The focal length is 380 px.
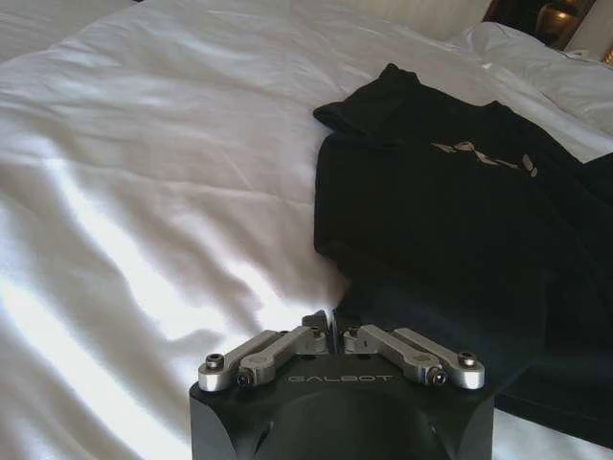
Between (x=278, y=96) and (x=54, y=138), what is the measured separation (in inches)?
9.79

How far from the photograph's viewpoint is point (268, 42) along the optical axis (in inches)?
24.40

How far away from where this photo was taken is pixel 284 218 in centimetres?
29.2

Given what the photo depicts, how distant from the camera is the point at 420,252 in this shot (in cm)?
30.0

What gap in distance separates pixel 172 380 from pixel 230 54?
0.49 meters

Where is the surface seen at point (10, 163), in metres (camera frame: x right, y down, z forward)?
(-0.207, -0.051, 0.259)

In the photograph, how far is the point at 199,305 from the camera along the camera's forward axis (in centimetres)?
21.9

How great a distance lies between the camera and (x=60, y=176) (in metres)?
0.26

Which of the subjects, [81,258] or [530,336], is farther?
[530,336]

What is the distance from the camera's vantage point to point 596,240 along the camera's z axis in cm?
37.8

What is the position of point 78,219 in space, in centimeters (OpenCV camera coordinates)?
(-14.7, -1.1, 24.0)

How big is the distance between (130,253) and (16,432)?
4.19 inches

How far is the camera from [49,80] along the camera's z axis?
1.156 ft

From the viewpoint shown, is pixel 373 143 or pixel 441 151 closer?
pixel 373 143

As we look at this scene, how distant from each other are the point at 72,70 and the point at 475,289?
0.43m

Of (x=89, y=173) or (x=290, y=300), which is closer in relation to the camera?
(x=290, y=300)

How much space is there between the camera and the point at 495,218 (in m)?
0.39

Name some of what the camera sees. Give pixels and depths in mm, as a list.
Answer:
- T-shirt [450,240]: 328 mm
